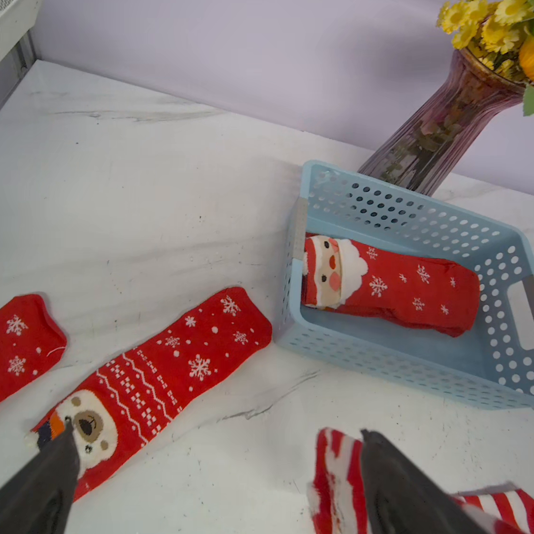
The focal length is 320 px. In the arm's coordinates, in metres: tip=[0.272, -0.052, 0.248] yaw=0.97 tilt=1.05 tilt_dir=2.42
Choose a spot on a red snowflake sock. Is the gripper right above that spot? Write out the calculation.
Red snowflake sock: at (360, 280)
Spot straight below the gripper: (171, 476)
Error right in the image ≈ 0.198 m
Error up in the image ≈ 0.180 m
Image right, in the arm's axes = (cos(yaw), sin(yaw)) = (cos(0.97), sin(0.97)) = (0.565, 0.825)
Image up, in the arm's axes = (-sin(yaw), cos(yaw)) = (-0.825, 0.565)
Move = error right × image right + error up × image up = 0.198 × (0.565, 0.825) + 0.180 × (-0.825, 0.565) = (-0.037, 0.265) m
New position = tip + move = (0.272, -0.052) + (-0.037, 0.265) = (0.235, 0.213) m
Length of the move = √((-0.037)² + 0.265²) = 0.268 m
Lined up (within 0.02 m)? 0.268 ≥ 0.02, so no
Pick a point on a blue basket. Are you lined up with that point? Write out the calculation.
Blue basket: at (381, 210)
Spot straight below the gripper: (171, 476)
Error right in the image ≈ 0.248 m
Error up in the image ≈ 0.280 m
Image right, in the arm's axes = (cos(yaw), sin(yaw)) = (cos(0.97), sin(0.97)) = (0.565, 0.825)
Image up, in the arm's axes = (-sin(yaw), cos(yaw)) = (-0.825, 0.565)
Move = error right × image right + error up × image up = 0.248 × (0.565, 0.825) + 0.280 × (-0.825, 0.565) = (-0.091, 0.363) m
New position = tip + move = (0.272, -0.052) + (-0.091, 0.363) = (0.181, 0.311) m
Length of the move = √((-0.091)² + 0.363²) = 0.374 m
Lined up (within 0.02 m)? 0.374 ≥ 0.02, so no
